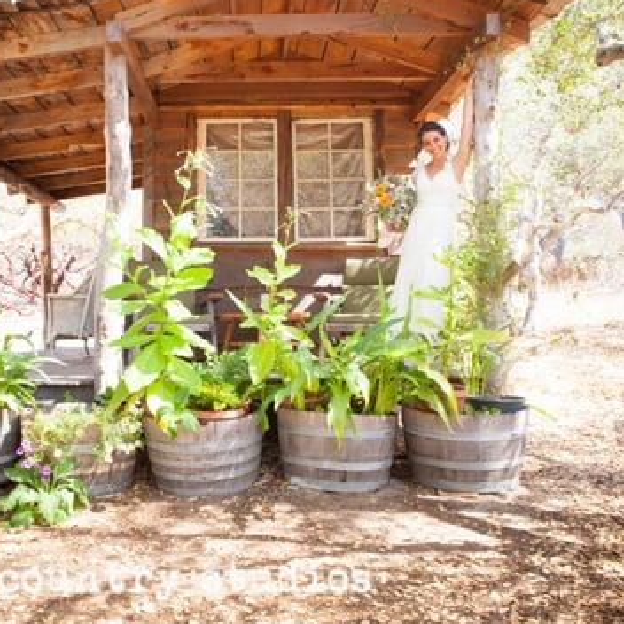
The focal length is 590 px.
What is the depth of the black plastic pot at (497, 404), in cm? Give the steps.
Endpoints: (467, 404), (527, 404)
True span ≈ 34.1 cm
Span in pixels = 527 - 467 = 60 px
Distance from the camera = focal length × true span / span in pixels = 590 × 34.1 / 60 = 335.3 cm
